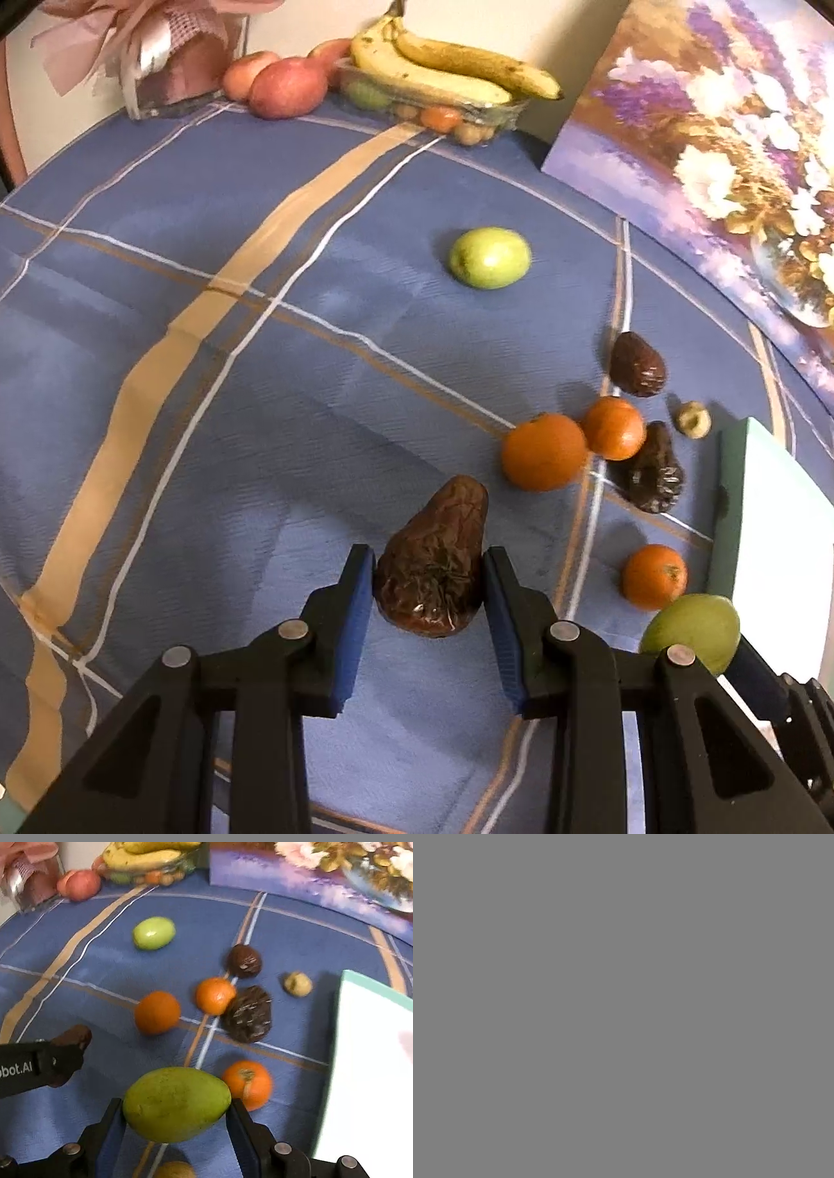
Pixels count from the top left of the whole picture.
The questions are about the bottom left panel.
Of the green mango-like fruit at (177, 1105) and the pink bouquet at (21, 867), the one with the larger depth is the pink bouquet.
Compared with pixel (207, 1136), pixel (236, 986) is farther from the lens by 9 cm.
Of pixel (207, 1142) and pixel (7, 927), nearest the camera position is pixel (207, 1142).
The range from the camera to pixel (142, 1144) is 14 cm.
The distance from the camera to pixel (75, 1088) is 17 cm.
The camera sees pixel (370, 1119) at a depth of 14 cm.
